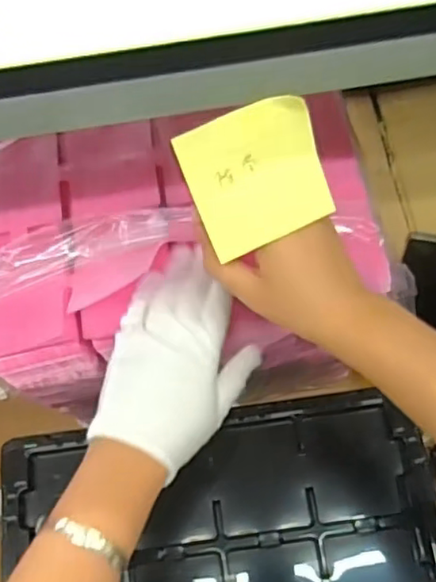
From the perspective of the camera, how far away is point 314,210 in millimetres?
375

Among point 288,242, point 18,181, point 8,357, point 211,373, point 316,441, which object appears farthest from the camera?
point 316,441

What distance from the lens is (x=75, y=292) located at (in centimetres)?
47.0

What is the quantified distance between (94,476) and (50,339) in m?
0.14

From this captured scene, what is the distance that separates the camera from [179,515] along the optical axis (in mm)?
601

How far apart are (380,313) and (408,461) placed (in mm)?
217

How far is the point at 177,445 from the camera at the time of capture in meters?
0.41

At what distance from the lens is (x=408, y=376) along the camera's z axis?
0.36 meters

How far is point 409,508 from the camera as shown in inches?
20.20

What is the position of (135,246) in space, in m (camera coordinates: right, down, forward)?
(-0.065, -0.034, 0.497)

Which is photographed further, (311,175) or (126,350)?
(126,350)

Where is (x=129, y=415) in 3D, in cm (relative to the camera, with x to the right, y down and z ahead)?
(-5.8, 8.2, 40.4)

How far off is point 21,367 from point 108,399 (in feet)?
0.36

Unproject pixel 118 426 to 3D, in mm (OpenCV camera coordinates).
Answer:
(-65, 88, 402)

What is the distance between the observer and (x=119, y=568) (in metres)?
0.36

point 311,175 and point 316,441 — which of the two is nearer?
point 311,175

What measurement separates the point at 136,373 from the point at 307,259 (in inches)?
5.42

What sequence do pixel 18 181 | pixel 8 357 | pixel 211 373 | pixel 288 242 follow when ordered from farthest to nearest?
pixel 18 181 > pixel 8 357 > pixel 211 373 > pixel 288 242

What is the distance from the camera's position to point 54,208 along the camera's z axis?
1.735ft

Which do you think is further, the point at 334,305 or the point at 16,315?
the point at 16,315

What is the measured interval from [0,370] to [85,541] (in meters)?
0.18

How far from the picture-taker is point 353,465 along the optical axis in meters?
0.69

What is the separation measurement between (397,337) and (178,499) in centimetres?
32.6
